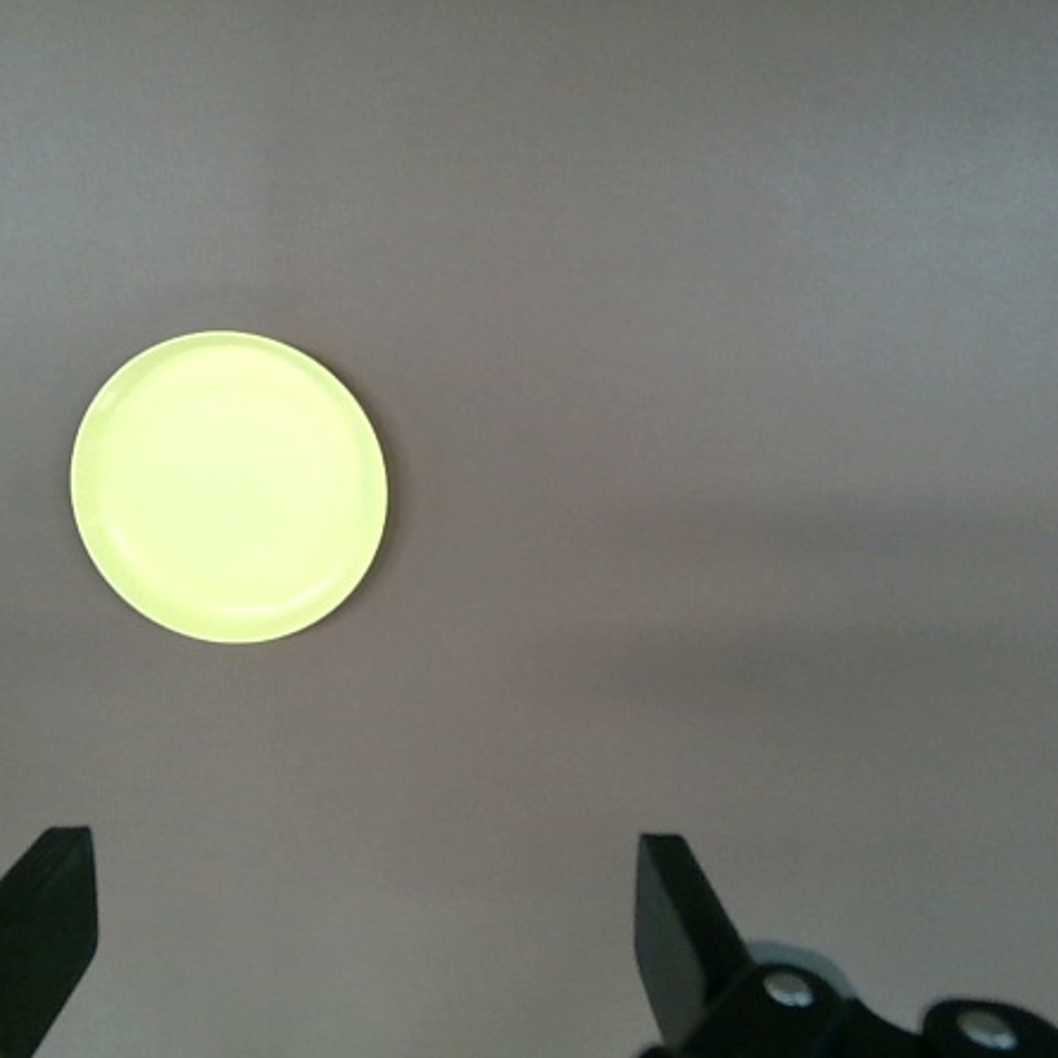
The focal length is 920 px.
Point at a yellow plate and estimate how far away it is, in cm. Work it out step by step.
Location: (231, 524)
Edges: (70, 487), (388, 487)
Size in pixels = 388 - 70 = 318 px
Physical size ≈ 18.6 cm
Depth = focal length × physical size / size in pixels = 920 × 18.6 / 318 = 53.8 cm
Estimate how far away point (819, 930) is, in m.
0.613
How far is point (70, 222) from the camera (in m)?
0.522
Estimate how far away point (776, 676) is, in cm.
57.6
